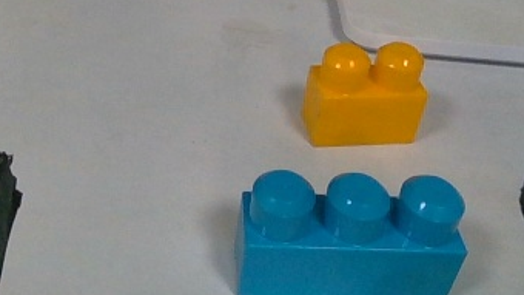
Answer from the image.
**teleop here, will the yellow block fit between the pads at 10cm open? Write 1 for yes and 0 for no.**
1

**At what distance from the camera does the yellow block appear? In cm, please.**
35.4

